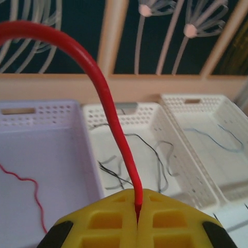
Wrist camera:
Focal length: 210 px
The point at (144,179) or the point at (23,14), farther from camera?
the point at (144,179)
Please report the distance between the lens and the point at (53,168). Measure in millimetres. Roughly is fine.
433 mm
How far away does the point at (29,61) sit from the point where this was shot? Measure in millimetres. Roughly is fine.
444 mm
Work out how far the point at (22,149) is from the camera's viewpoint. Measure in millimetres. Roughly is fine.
449 mm
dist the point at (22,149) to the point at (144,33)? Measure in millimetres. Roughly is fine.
386 mm
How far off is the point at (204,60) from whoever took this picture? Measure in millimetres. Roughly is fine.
620 mm
